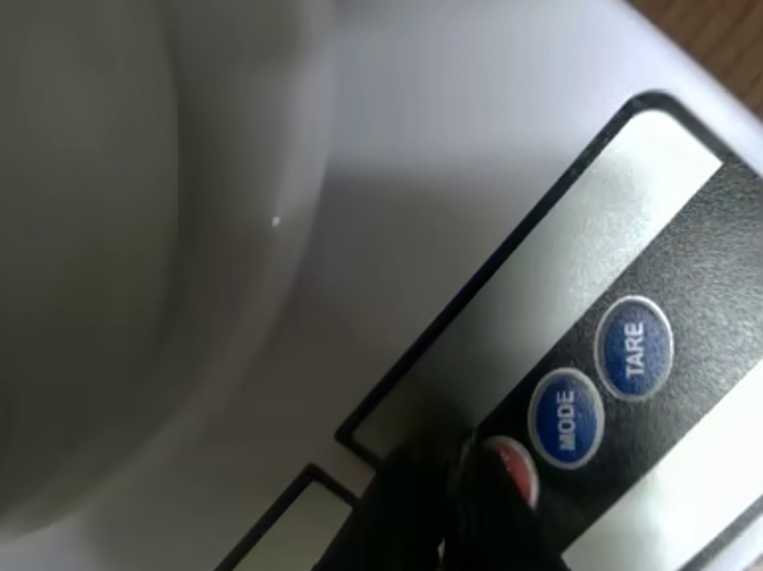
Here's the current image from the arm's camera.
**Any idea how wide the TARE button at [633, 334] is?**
Around 1.1 cm across.

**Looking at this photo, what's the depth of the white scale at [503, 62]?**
It's roughly 8.6 cm from the lens.

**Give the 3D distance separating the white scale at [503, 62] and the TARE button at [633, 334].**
Somewhere around 4.2 cm.

